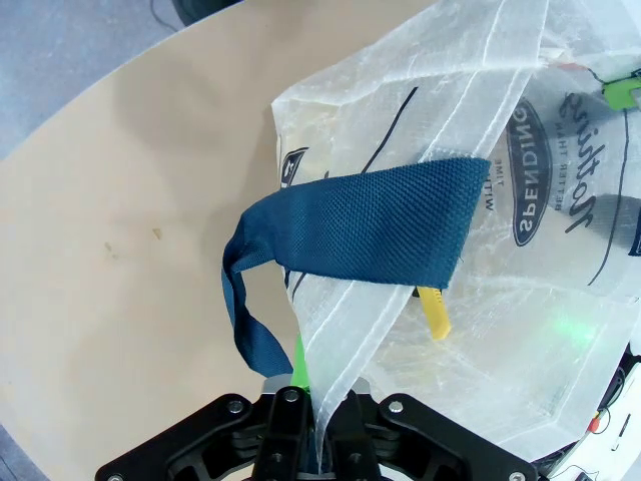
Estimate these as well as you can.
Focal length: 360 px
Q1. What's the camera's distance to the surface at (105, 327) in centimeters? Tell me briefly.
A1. I'd estimate 34.8 centimetres.

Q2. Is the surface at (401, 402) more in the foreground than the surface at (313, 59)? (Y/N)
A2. Y

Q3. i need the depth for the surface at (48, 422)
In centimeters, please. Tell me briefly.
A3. The camera is 32.8 centimetres from the surface at (48, 422).

